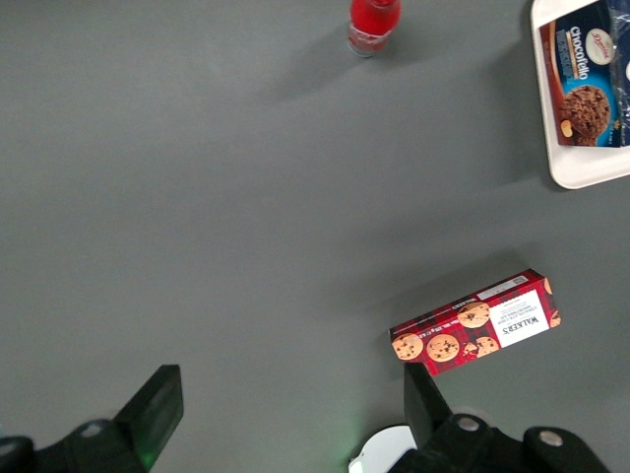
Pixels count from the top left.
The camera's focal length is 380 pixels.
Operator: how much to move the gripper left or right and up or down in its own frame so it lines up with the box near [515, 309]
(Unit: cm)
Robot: 27.0 cm to the right, then 9.0 cm down.
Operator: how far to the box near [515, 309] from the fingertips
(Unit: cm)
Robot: ~42.6 cm.
